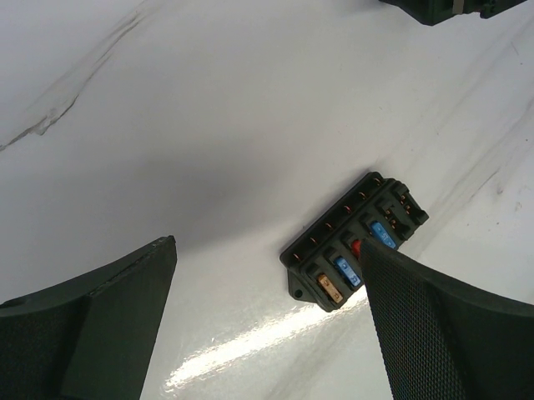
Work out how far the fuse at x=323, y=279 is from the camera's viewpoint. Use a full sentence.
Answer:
Seen from the camera, the fuse at x=323, y=279 lies at a depth of 196 millimeters.
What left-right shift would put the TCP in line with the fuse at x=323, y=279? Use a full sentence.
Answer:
Lining my fingers up with the fuse at x=323, y=279 takes a sideways move of 40 millimeters to the right.
